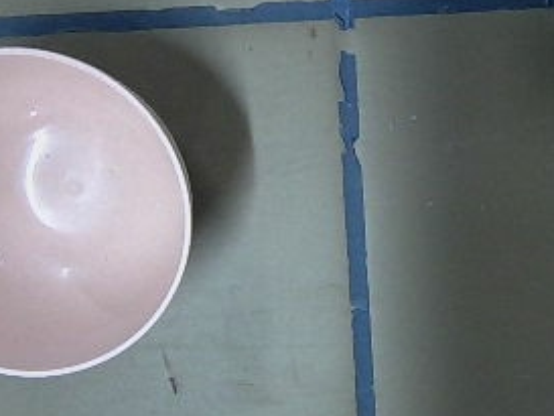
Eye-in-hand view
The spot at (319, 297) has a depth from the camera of 49.8 centimetres.
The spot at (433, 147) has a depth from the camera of 47.4 centimetres.
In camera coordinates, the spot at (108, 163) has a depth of 48.4 centimetres.
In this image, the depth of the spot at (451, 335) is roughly 49.4 centimetres.
